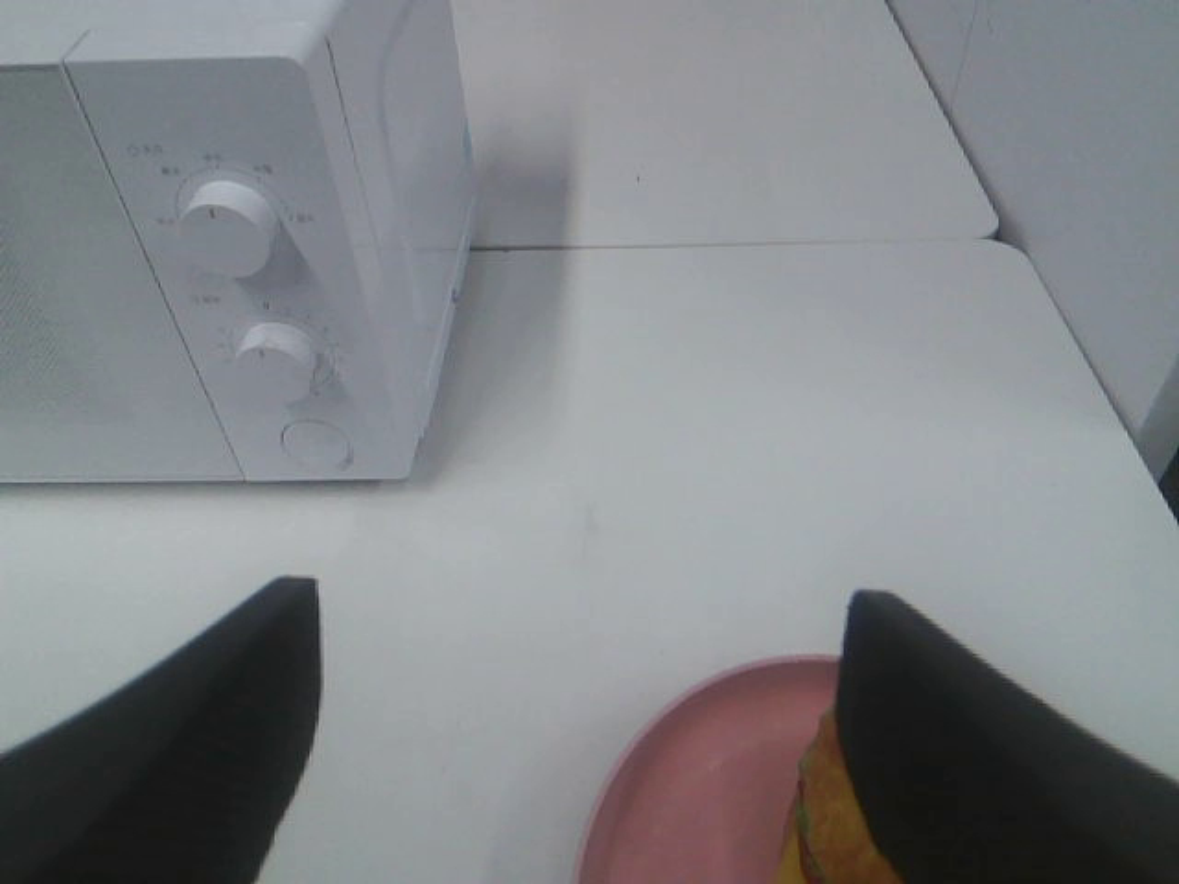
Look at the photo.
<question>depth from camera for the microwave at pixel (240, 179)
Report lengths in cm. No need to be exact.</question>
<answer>38 centimeters</answer>
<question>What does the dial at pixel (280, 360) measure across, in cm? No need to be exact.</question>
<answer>4 centimeters</answer>
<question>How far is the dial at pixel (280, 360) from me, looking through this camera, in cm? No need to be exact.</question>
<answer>42 centimeters</answer>
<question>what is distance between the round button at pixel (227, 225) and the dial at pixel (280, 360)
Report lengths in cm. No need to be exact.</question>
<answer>7 centimeters</answer>
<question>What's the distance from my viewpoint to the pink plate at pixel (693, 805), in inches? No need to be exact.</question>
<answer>15 inches</answer>
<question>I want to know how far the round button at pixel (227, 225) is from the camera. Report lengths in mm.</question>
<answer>377 millimeters</answer>
